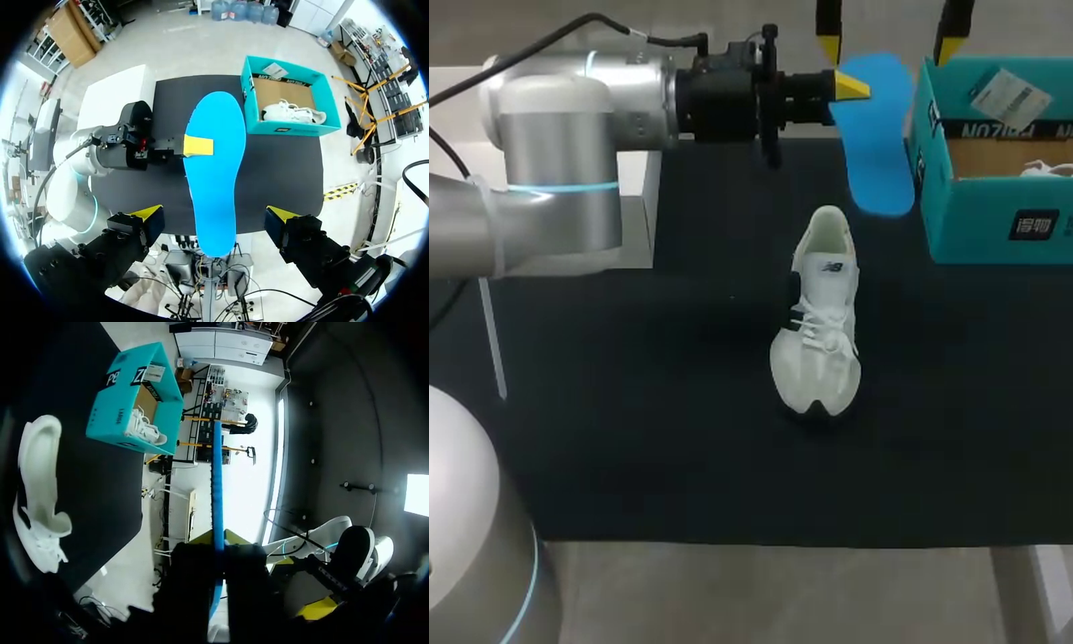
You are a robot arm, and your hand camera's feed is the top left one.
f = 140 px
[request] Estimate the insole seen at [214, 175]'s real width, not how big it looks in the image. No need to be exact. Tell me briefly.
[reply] The insole seen at [214, 175] is roughly 7 cm across.
